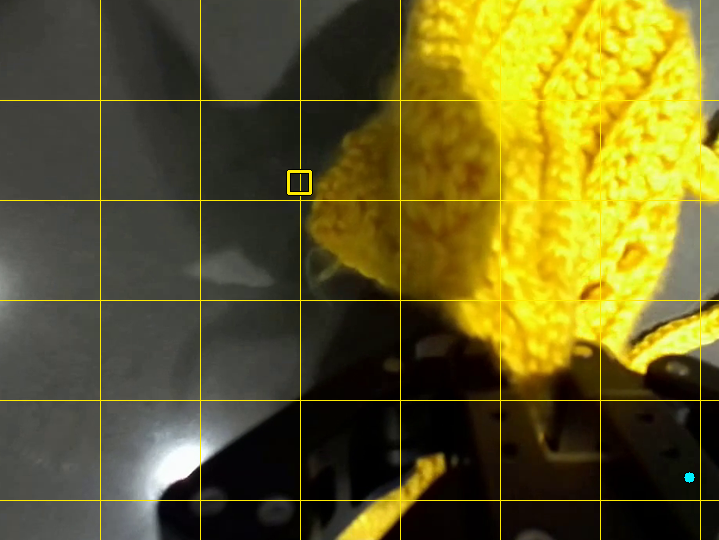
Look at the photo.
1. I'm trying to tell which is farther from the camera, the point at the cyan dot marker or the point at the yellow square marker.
the point at the yellow square marker
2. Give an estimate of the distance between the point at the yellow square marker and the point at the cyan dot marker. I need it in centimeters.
17.2 cm
